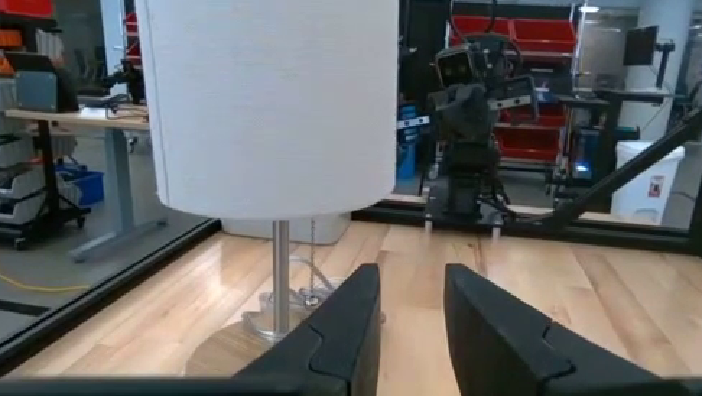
Q: How far away from the viewer does the spot at pixel (x=5, y=146) sit, in m?
A: 2.63 m
Q: Where along the depth axis is the spot at pixel (x=468, y=188), counting from the camera, in m?
A: 0.74 m
Q: What's the distance between the spot at pixel (x=480, y=143) and the spot at pixel (x=33, y=256), in m?
A: 2.73 m
